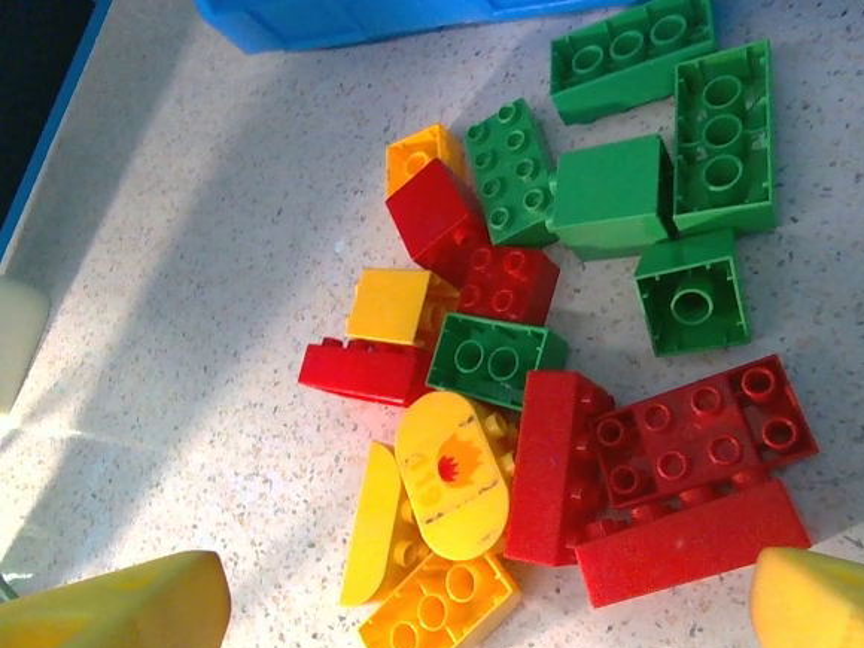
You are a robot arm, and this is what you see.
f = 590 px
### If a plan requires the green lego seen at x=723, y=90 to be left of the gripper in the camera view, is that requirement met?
no

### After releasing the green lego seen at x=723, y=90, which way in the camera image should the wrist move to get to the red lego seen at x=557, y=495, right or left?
left

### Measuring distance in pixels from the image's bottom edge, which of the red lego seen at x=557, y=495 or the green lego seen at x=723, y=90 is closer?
the red lego

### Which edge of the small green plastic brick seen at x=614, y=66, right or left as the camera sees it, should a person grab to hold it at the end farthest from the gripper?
right

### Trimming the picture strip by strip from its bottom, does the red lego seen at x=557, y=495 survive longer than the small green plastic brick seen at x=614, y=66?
no

